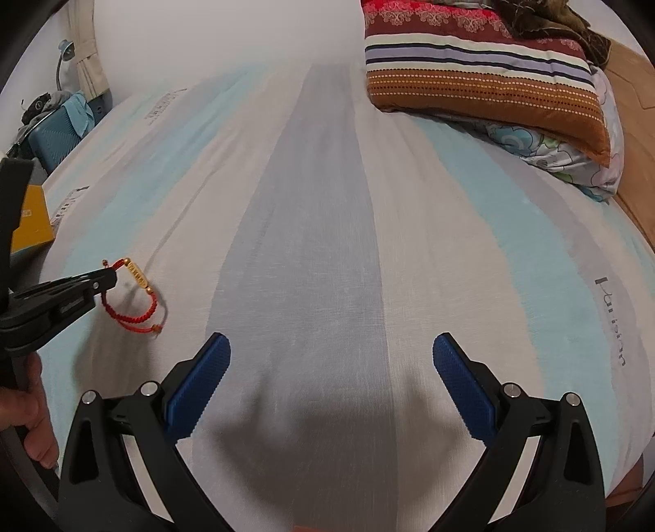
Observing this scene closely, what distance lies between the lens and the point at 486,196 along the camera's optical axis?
0.324 m

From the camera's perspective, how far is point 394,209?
286mm

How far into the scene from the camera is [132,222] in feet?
0.877

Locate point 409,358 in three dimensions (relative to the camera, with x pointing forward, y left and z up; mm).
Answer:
(180, -57, -71)

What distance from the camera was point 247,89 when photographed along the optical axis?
610mm

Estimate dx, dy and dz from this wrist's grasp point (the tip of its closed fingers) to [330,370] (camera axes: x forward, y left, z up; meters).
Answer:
(0.044, 0.004, -0.039)

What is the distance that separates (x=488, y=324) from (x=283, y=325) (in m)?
0.181

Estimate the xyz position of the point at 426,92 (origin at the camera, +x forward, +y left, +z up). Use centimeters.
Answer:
(45.4, -21.2, 40.4)

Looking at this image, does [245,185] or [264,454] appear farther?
[245,185]

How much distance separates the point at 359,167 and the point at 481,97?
1.223 feet

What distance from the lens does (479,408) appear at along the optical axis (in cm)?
6.2

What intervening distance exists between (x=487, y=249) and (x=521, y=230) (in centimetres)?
9.2

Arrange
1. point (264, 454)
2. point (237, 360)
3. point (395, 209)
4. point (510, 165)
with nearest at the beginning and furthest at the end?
point (264, 454) → point (237, 360) → point (395, 209) → point (510, 165)

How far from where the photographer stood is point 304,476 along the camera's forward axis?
125mm

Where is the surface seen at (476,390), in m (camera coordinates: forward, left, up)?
(0.067, -0.047, -0.041)

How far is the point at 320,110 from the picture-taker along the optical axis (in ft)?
1.646

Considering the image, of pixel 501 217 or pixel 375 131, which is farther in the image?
pixel 375 131

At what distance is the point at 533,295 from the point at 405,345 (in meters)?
0.167

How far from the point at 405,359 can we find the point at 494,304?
110 mm

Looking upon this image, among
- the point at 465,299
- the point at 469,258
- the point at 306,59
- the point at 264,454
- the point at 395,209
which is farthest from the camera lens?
the point at 306,59

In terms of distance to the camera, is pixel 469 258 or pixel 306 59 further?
pixel 306 59

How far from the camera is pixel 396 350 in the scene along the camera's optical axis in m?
0.184

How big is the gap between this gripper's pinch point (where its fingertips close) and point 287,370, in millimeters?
68

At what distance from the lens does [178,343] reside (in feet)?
0.571

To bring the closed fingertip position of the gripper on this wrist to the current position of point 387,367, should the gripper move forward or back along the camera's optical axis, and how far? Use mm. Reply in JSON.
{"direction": "forward", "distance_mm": 46}

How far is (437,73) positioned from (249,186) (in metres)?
0.489

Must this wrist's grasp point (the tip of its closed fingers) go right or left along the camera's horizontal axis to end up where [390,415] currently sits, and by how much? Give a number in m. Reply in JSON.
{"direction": "right", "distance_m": 0.038}
